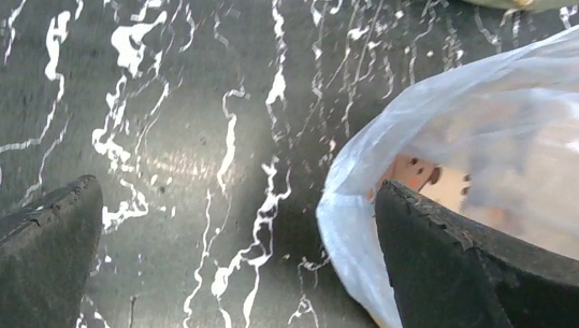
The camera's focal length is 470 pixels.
> What's the distance to pixel (476, 177) from the camera position in cm?
25.5
> How far is it from pixel (309, 312) over to pixel (212, 24) in cm?
24.7
> Pixel (476, 177) to pixel (433, 113), how far in cm?
4.4
> Pixel (198, 139) is less than 10 cm from camera, true? Return a boolean.
False
> How far from the camera would you say pixel (212, 24) is in cm?
37.5
> Any idea how far pixel (140, 29) is from pixel (88, 312) in cm?
21.2
> How far from the camera would you say pixel (309, 312) is in cm?
38.2
> What's the distance to pixel (88, 312) from the camera position in cm?
31.6
